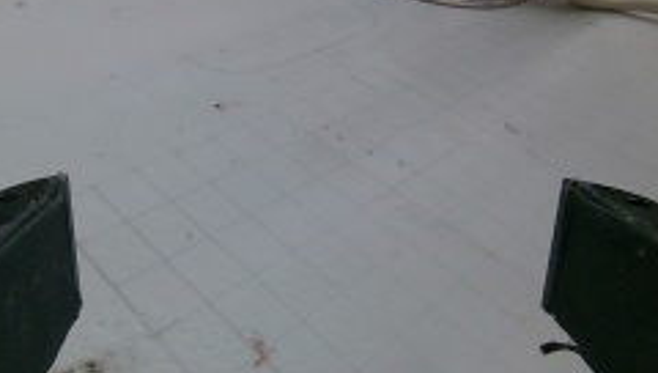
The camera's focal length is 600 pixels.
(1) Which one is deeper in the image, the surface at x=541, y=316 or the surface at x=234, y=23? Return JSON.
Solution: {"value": "surface at x=234, y=23"}
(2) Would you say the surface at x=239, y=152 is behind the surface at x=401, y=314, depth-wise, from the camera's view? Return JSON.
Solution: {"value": true}
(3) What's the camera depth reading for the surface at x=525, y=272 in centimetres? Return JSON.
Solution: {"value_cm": 22.9}
